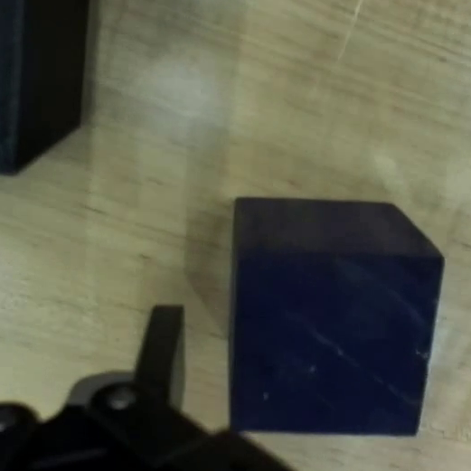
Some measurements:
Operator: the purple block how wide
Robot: 5.0 centimeters
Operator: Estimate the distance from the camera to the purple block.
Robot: 16.2 centimeters
